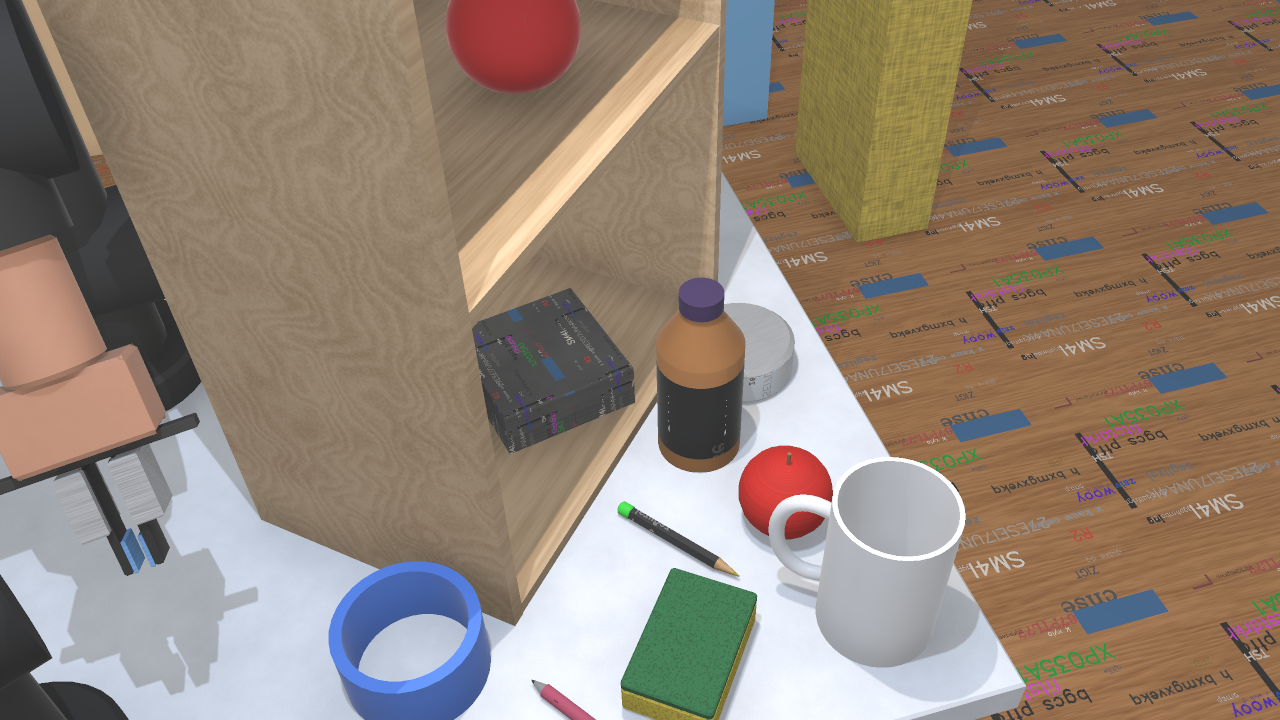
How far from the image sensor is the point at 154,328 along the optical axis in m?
0.846

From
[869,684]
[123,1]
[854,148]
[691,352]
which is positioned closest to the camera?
[123,1]

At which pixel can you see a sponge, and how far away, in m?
[689, 649], 0.662 m

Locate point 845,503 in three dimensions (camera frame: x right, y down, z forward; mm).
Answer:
(125, 87, 668)

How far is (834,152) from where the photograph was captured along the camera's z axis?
2.045m

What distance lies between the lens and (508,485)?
30.78 inches

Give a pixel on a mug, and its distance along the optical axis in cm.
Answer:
(867, 582), 62.8 cm

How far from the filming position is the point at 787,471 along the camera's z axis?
0.722 metres

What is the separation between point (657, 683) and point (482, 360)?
11.29 inches

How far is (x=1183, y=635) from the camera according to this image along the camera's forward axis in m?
1.432

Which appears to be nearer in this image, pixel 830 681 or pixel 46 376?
pixel 46 376

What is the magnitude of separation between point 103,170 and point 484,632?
1.978 meters

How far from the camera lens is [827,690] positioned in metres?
0.672

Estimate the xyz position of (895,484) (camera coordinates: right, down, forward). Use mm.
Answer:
(156, 76, 670)

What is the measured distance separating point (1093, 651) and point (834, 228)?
0.929 metres

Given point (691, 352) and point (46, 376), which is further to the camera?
point (691, 352)

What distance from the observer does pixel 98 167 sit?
2.281 m

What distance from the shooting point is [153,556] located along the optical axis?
580mm

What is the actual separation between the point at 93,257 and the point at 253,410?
0.654ft
